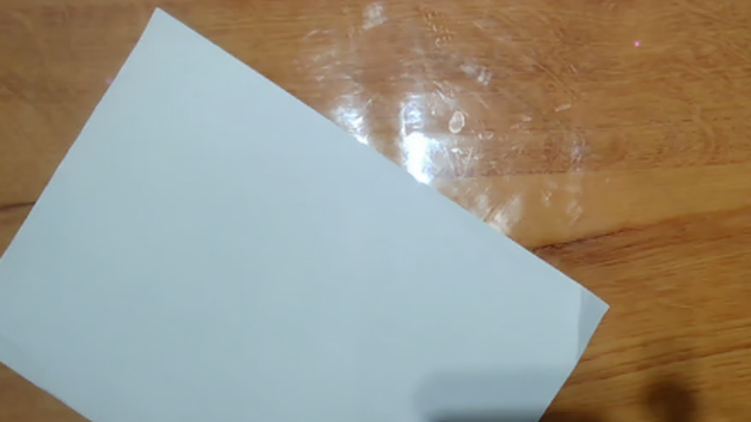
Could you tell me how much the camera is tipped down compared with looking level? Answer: 85°
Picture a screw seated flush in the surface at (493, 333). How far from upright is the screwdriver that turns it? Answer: 0°
